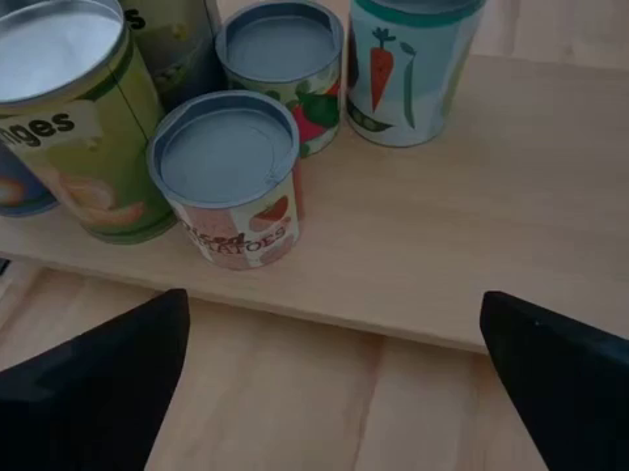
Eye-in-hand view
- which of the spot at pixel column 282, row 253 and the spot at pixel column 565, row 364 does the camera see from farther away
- The spot at pixel column 282, row 253.
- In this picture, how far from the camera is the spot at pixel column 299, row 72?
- ~21.3 cm.
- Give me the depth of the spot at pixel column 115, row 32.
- ~16.0 cm.
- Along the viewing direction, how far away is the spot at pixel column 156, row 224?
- ~22.2 cm.
